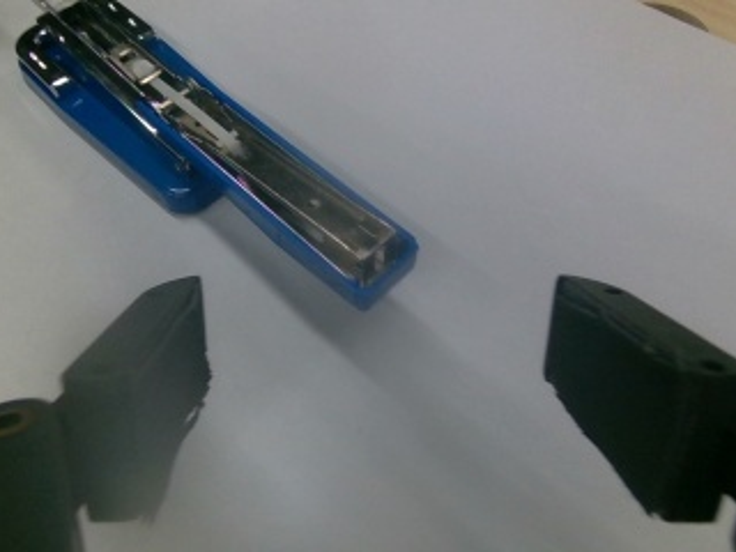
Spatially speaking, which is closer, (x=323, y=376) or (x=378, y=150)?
(x=323, y=376)

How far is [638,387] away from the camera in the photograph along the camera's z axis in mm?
75

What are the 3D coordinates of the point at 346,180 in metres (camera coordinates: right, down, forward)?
(-0.009, -0.038, 0.198)

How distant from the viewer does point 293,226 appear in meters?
0.15

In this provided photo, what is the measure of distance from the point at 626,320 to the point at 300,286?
11.4 centimetres

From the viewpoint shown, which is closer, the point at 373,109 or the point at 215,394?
the point at 215,394

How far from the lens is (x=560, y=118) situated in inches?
8.55

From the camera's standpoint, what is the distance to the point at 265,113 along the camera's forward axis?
0.21 meters

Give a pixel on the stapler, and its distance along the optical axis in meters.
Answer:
[212, 143], 0.163 meters

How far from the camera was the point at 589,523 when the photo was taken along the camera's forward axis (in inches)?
5.55

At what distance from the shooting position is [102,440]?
0.204 feet

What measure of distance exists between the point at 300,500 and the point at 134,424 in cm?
9.0

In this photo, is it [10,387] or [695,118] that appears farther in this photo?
[695,118]

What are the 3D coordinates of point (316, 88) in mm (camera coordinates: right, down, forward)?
(-24, -84, 223)

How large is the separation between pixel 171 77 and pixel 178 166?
0.03 m

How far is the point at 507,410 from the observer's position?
0.15m

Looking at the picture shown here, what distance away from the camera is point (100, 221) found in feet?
0.61

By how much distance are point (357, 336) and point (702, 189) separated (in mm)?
145
